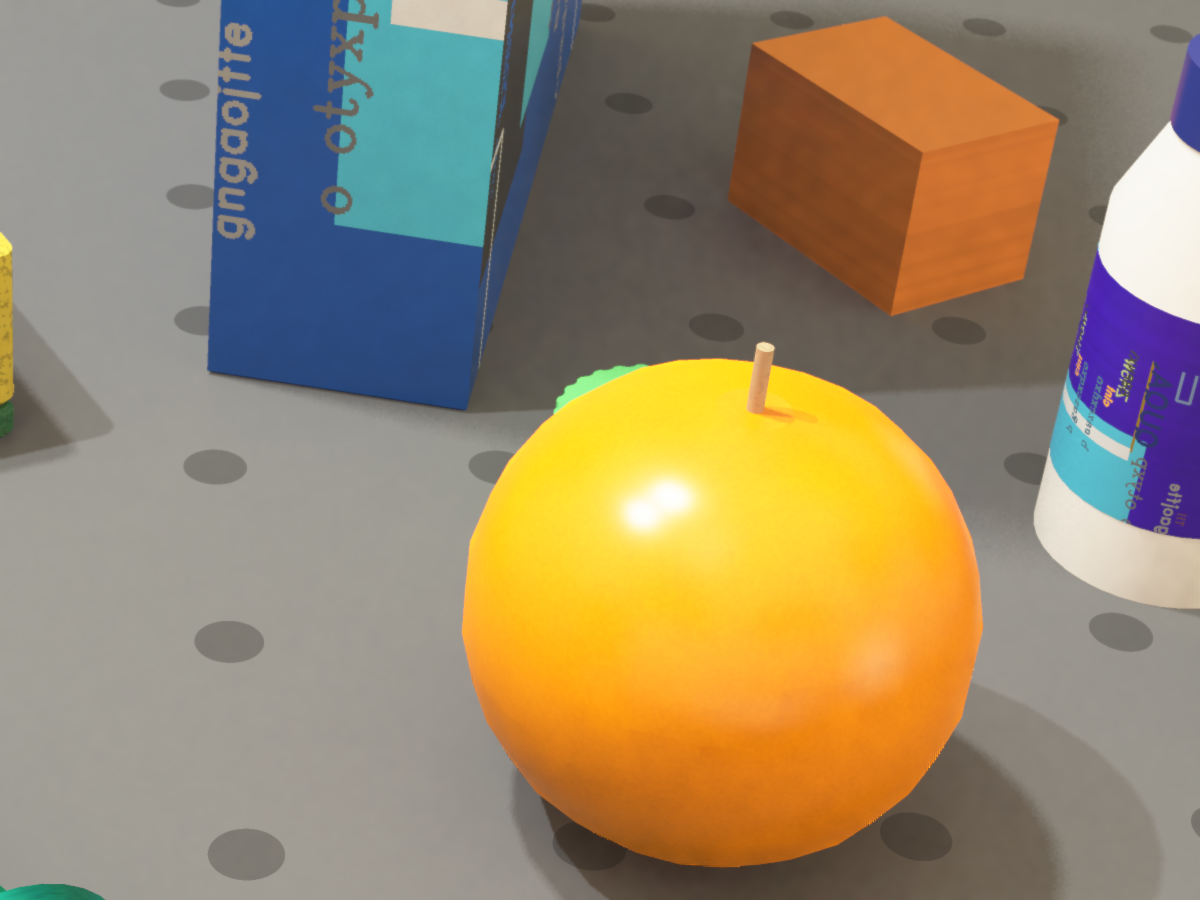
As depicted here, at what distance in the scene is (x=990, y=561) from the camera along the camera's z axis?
0.47 metres

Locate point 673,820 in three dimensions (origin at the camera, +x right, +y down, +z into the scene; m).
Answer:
(0.010, 0.051, 0.368)

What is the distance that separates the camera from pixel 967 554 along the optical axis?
1.247ft

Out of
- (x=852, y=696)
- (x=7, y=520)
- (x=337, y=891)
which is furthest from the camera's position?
(x=7, y=520)

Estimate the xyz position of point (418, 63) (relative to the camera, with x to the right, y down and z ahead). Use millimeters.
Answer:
(-32, -67, 460)

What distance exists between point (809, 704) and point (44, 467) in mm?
169

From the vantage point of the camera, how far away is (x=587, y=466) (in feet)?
1.21

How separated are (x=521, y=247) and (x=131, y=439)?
4.35 inches

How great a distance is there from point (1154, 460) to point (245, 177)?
0.17 meters

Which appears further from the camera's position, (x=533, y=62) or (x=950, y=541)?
(x=533, y=62)

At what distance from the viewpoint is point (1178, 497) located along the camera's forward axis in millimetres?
456

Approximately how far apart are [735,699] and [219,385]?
0.564ft

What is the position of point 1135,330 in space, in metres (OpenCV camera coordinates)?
(0.090, -0.020, 0.447)

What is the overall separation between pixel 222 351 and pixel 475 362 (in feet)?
0.15

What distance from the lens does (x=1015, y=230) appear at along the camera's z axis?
1.828 ft

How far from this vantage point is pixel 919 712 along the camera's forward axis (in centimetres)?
36.8

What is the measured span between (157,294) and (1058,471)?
0.18 metres

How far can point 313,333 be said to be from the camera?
0.49m

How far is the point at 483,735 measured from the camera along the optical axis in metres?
0.42

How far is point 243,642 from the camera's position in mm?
431

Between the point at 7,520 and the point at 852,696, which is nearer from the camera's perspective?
the point at 852,696

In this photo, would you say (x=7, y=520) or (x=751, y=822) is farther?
(x=7, y=520)

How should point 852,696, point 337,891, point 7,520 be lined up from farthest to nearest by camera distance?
point 7,520, point 337,891, point 852,696
